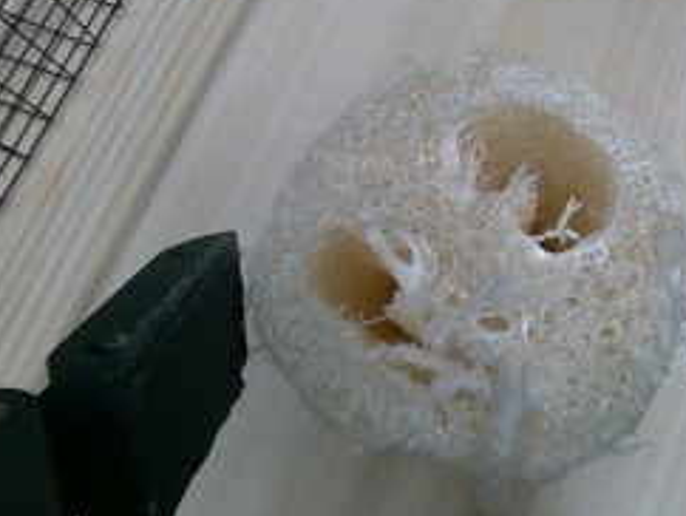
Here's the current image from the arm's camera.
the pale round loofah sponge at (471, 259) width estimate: 59 millimeters.
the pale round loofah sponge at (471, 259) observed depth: 83 millimeters.
